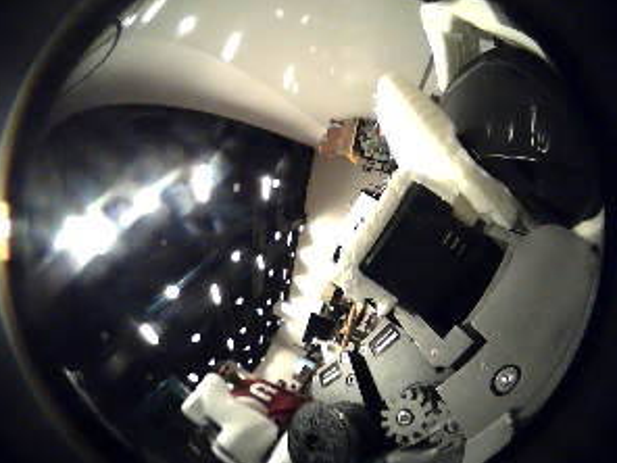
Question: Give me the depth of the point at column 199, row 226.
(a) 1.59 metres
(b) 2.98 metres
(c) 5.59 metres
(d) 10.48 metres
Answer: (b) 2.98 metres

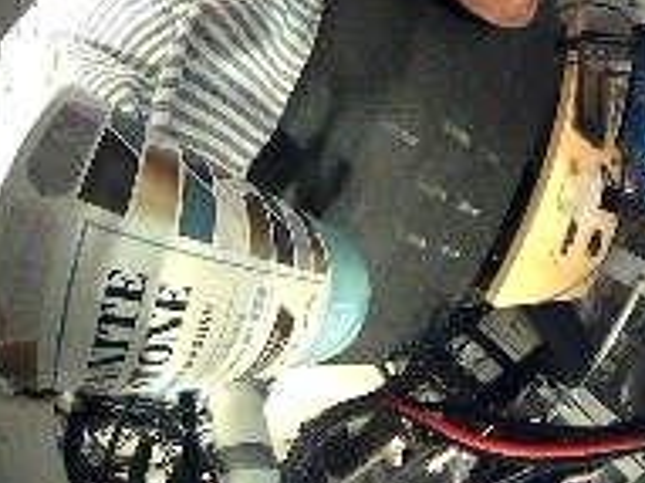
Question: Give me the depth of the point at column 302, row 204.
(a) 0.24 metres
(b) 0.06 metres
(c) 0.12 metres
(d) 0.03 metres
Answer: (a) 0.24 metres

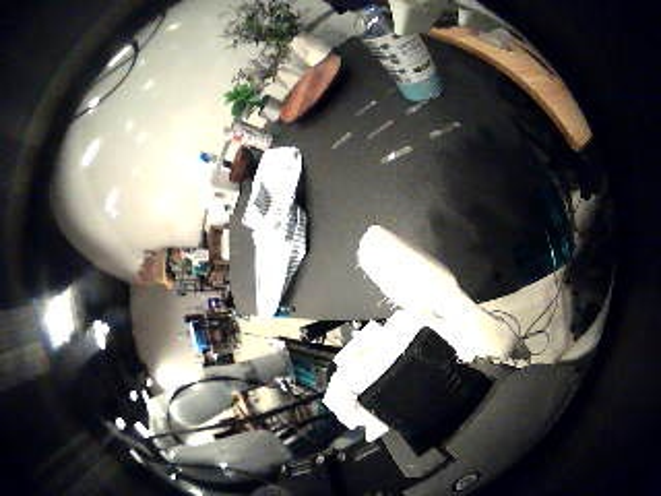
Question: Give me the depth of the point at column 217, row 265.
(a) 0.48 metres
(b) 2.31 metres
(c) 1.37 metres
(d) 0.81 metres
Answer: (c) 1.37 metres

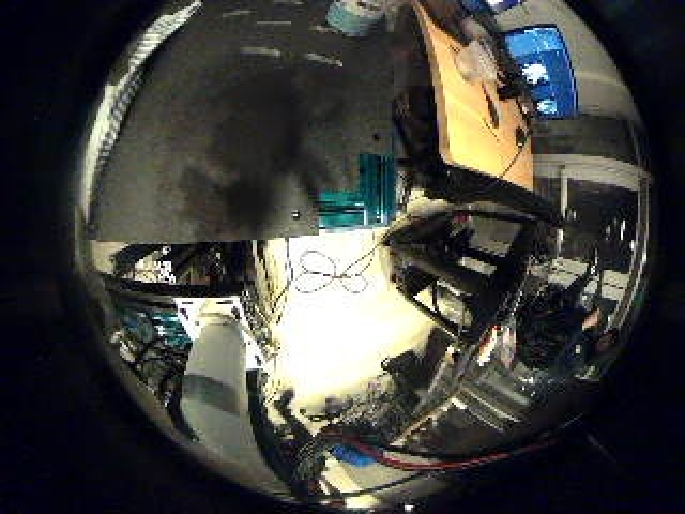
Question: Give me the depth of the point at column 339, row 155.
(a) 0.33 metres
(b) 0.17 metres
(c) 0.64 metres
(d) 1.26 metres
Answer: (b) 0.17 metres

